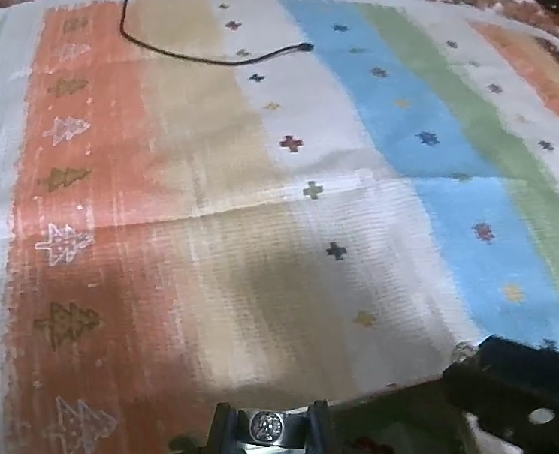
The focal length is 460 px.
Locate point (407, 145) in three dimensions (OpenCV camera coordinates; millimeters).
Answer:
(119, -78, 419)

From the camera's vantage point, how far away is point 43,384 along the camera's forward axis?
0.23m

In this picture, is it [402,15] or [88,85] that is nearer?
[88,85]

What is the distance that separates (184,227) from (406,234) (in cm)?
16.6

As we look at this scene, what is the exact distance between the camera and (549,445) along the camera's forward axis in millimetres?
97

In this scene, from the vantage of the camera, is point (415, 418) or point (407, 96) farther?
point (407, 96)

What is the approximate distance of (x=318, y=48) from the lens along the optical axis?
518mm

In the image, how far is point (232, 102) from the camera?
1.391 ft

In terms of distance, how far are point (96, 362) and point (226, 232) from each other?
0.13m

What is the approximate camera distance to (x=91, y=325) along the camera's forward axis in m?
0.26

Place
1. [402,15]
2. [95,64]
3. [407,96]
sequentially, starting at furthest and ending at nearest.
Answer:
1. [402,15]
2. [407,96]
3. [95,64]

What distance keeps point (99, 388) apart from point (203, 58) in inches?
14.13

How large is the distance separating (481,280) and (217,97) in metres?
0.28

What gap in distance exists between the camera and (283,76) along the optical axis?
46.5 centimetres

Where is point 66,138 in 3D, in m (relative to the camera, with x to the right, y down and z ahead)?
(-0.180, -0.082, 0.364)

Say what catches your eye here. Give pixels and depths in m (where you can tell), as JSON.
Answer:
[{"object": "black cable", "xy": [188, 58]}, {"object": "silver ring", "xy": [267, 427]}, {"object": "striped cloth", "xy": [188, 187], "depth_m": 0.347}]

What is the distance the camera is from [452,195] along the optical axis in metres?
0.38

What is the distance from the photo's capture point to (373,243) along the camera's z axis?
338 mm
